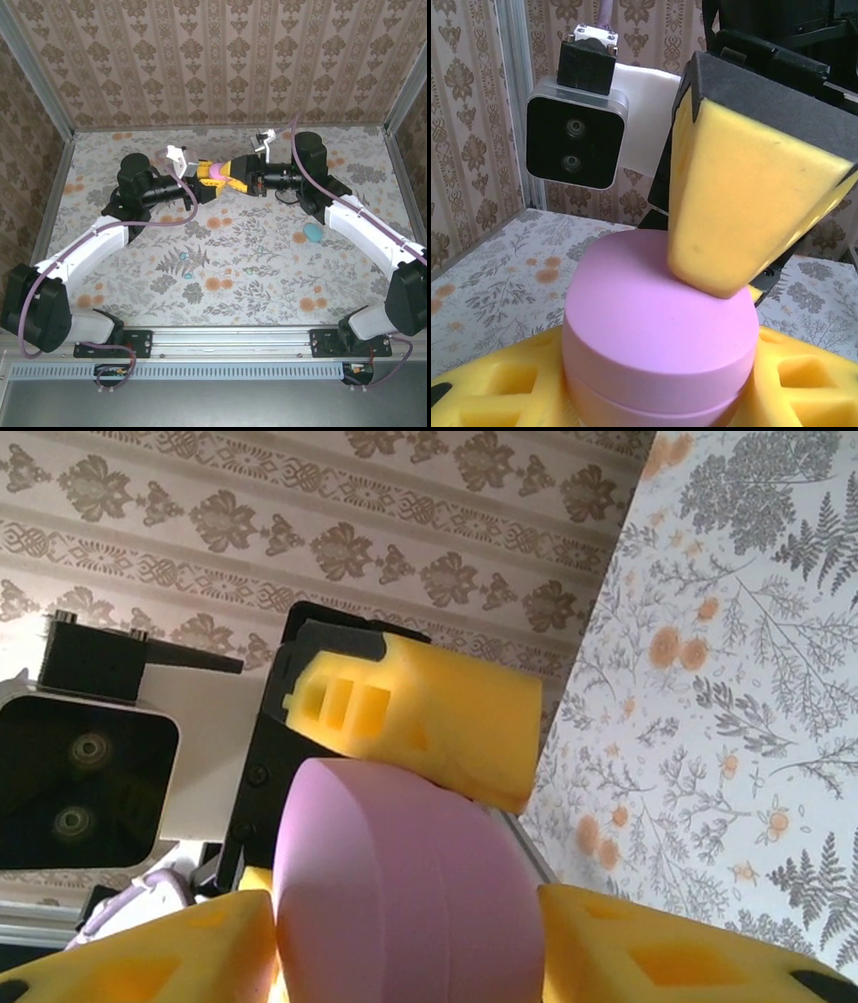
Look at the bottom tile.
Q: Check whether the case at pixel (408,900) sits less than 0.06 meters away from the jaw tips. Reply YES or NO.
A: YES
